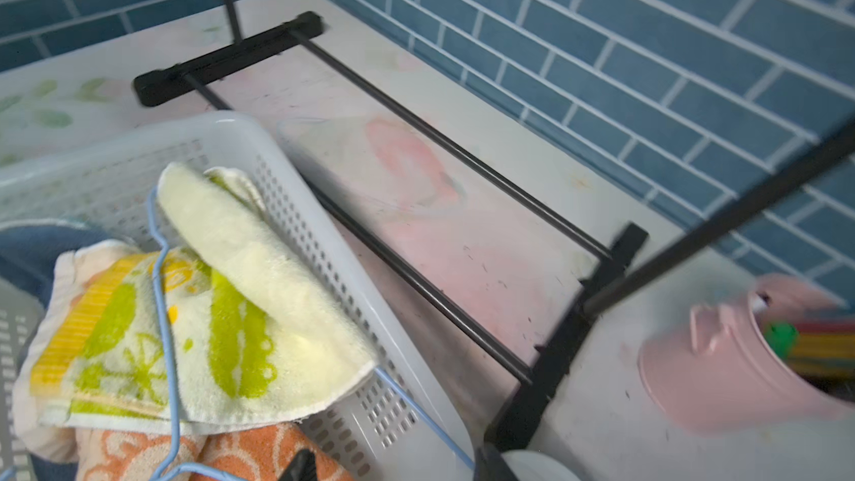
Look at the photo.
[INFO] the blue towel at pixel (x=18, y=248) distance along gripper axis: 6.7 in
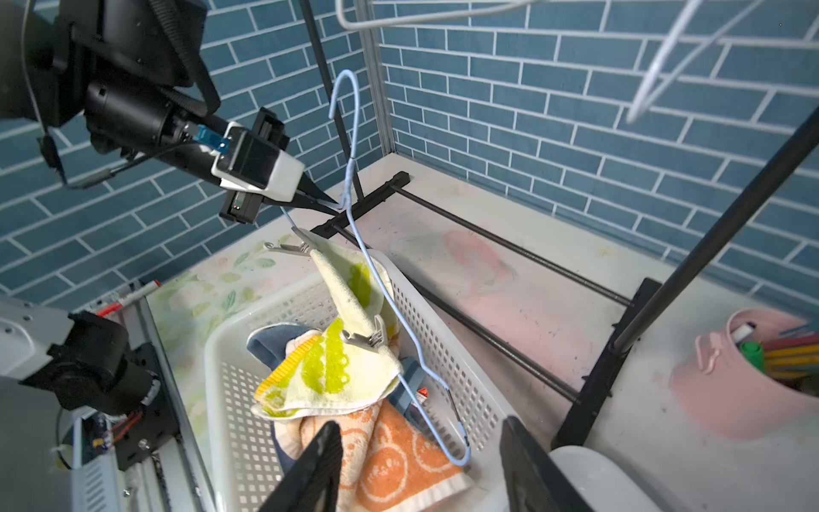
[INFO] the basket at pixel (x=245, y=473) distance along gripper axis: 4.4 in
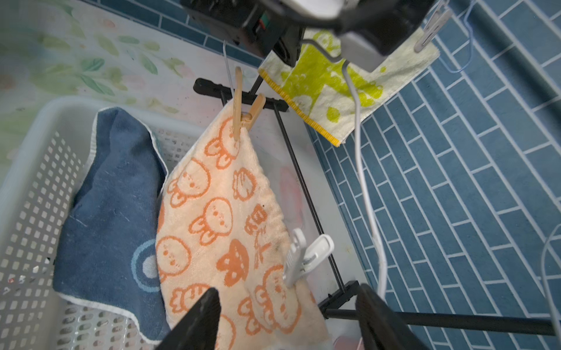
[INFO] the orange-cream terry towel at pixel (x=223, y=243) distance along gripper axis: 4.8 in
